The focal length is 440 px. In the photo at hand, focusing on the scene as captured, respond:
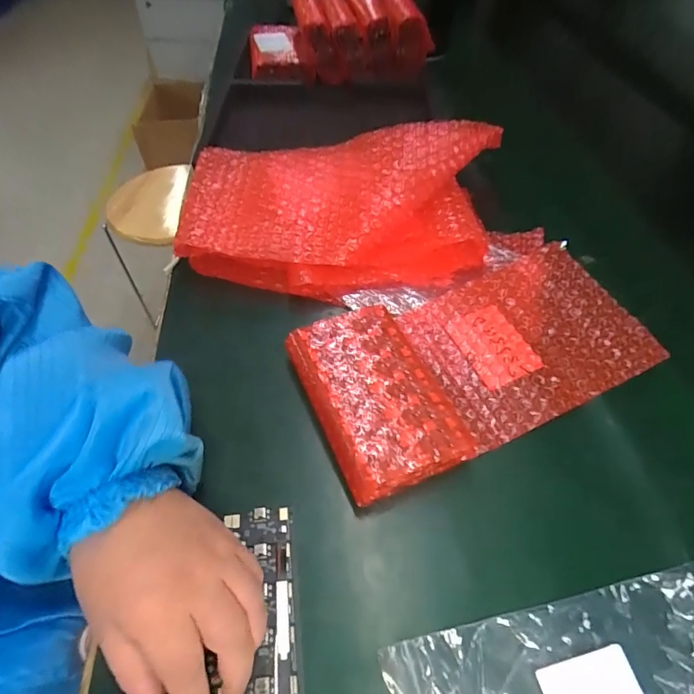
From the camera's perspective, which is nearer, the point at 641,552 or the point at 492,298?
the point at 641,552

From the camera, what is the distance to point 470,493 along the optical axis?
0.31m

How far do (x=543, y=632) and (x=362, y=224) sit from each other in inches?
12.77

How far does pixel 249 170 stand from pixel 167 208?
0.84m

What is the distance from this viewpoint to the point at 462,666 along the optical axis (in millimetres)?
237

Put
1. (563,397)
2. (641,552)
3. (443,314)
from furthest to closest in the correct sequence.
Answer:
(443,314) → (563,397) → (641,552)

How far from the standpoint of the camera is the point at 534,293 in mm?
390

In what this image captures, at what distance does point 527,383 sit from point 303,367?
0.572ft

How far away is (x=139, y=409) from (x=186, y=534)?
0.229 ft

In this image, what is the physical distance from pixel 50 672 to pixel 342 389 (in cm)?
21.7

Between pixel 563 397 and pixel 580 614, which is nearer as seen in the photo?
pixel 580 614

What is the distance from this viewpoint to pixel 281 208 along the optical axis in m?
0.43

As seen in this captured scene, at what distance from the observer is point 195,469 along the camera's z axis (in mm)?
276

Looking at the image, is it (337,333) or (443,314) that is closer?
(337,333)

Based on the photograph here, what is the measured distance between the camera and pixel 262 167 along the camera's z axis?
46.0cm

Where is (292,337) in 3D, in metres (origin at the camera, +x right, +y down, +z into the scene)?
(-0.044, -0.008, 0.351)

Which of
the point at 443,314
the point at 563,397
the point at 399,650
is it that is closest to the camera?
the point at 399,650

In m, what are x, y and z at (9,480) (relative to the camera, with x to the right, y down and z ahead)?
(-0.149, 0.059, 0.194)

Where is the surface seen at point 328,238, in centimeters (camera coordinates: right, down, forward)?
(-1.7, -10.0, 40.5)

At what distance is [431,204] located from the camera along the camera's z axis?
1.402ft

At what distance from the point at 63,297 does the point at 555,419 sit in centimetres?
34.8

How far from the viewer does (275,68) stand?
0.65 m

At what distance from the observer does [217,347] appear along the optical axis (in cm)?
37.0
